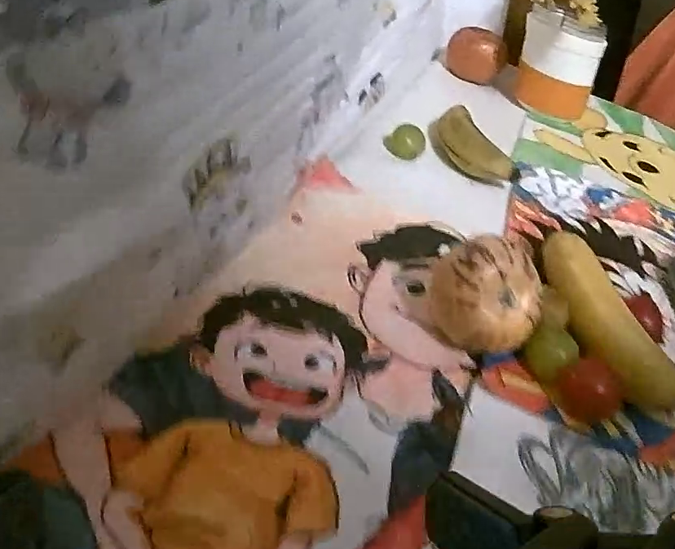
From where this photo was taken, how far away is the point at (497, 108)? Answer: 0.559 m
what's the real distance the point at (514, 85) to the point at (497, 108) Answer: 0.045 m
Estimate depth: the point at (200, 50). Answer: 0.169 m
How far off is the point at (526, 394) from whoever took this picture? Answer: 0.261 m
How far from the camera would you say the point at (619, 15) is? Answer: 0.743 m
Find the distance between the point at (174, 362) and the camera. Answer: 0.236 m
